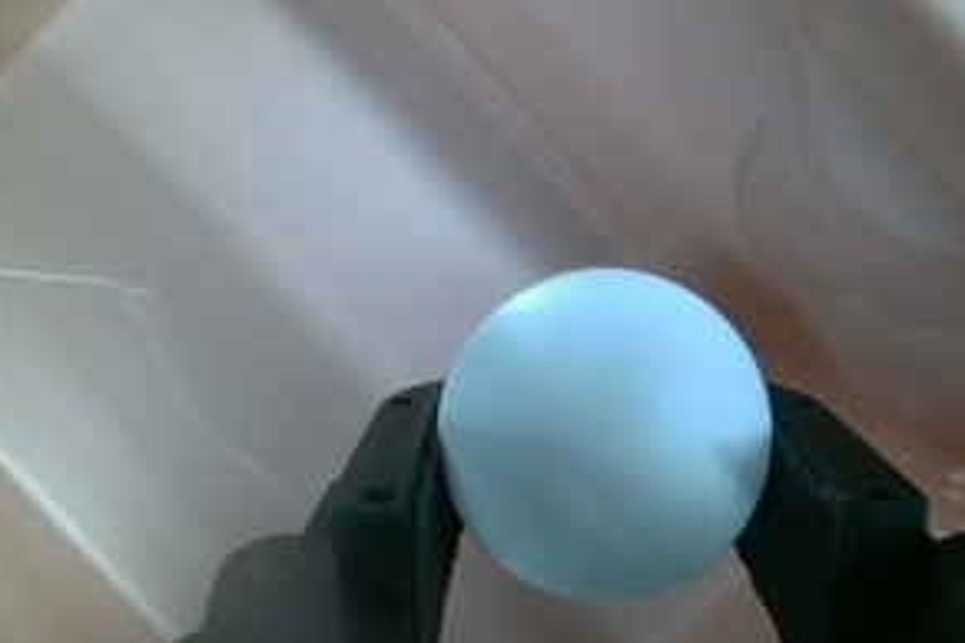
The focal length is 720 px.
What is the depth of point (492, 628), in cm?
17.6
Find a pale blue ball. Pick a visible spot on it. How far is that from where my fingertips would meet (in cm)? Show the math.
Where the fingertips would meet: at (586, 435), depth ≈ 11.2 cm
Pale blue ball: at (598, 432), depth ≈ 8.1 cm
Ahead = object depth − fingertip depth = 8.1 − 11.2 = -3.1 cm
Right of the fingertips ≈ -0.1 cm
Down from the fingertips ≈ -0.2 cm
Total distance = √(ahead² + right² + down²) = √((-3.1)² + (-0.1)² + (-0.2)²) = 3.1 cm
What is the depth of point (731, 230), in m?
0.162
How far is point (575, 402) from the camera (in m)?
0.081
